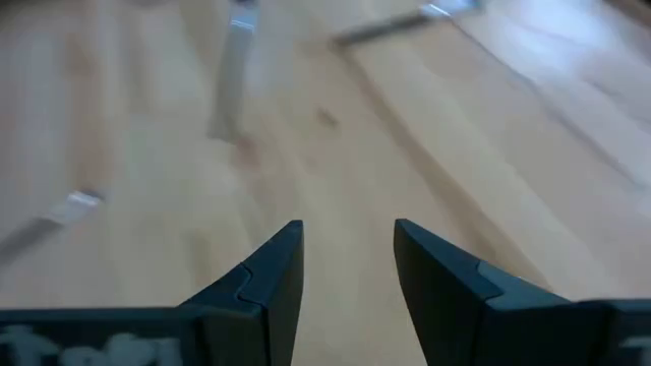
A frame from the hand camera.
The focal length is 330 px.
So how far away from us is pixel (355, 92) in this picture? I need it in mm. A rough figure will do. Leave out the unit.

267

What's the depth to pixel (241, 119)? I need it in mm. A rough figure will do. Leave out the unit.

270

Does the camera see pixel (352, 165) at a greater distance than pixel (328, 301)? True or false?

true

Can you tell me whether pixel (452, 59) or pixel (575, 108) is closer to the camera?

pixel (575, 108)

Distance of pixel (516, 58) from camera < 400 mm? True or false?

true

How far would I have to move to get from pixel (328, 301) to pixel (355, 92) in a straight line? I need it in mm. A rough figure will do. Leave out the unit.

161

Report the point-to-point distance between pixel (516, 58) and pixel (352, 165). I need it in mm. A rough figure will do. Leave out the unit.

160

